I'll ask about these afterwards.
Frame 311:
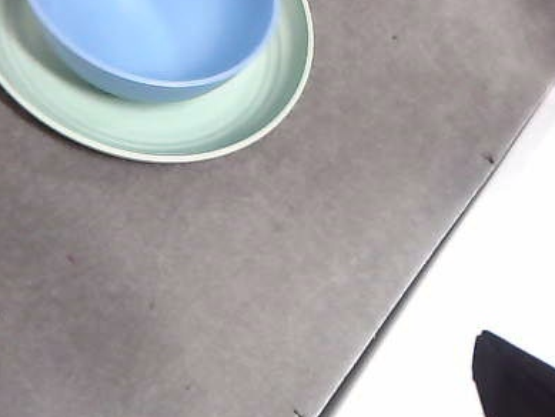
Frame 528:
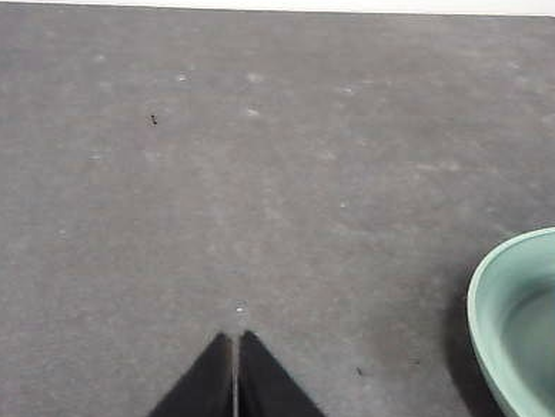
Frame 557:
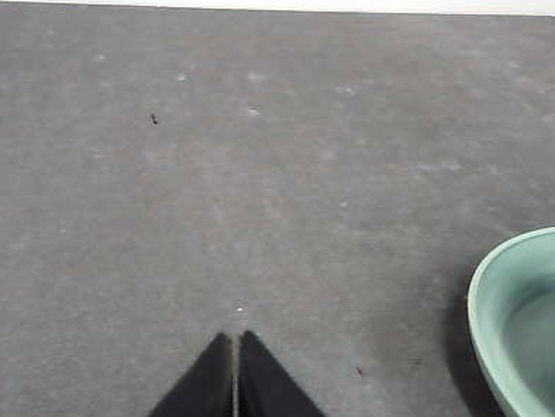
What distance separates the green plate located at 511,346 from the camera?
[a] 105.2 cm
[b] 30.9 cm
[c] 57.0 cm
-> [b]
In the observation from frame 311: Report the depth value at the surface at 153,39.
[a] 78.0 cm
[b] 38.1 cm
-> [b]
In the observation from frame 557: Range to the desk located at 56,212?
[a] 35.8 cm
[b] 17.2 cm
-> [a]
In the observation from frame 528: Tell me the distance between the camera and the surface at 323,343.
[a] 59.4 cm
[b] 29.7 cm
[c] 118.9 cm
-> [b]
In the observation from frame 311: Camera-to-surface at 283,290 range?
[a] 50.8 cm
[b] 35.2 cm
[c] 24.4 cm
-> [b]
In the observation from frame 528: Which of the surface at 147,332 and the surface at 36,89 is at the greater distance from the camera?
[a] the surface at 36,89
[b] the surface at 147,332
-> [a]
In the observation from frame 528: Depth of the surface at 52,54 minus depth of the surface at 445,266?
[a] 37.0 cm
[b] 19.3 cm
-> [b]
